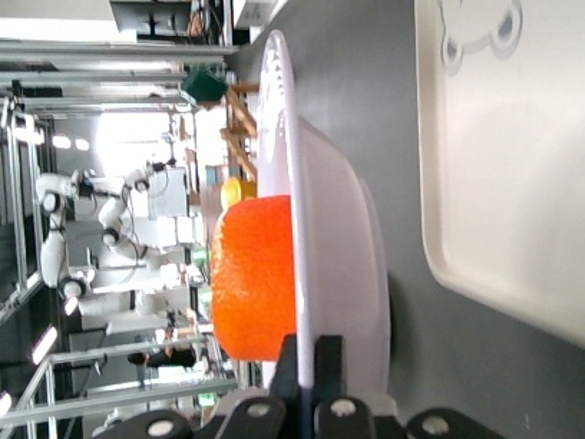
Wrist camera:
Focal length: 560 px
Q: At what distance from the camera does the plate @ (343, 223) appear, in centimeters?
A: 17.0 centimeters
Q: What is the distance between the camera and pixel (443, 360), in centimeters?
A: 44.0 centimeters
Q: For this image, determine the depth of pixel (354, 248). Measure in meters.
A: 0.168 meters
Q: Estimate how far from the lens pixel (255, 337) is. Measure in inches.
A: 8.0 inches
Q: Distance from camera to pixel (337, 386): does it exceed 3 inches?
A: yes
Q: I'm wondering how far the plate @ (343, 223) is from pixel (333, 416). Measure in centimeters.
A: 6.5 centimeters
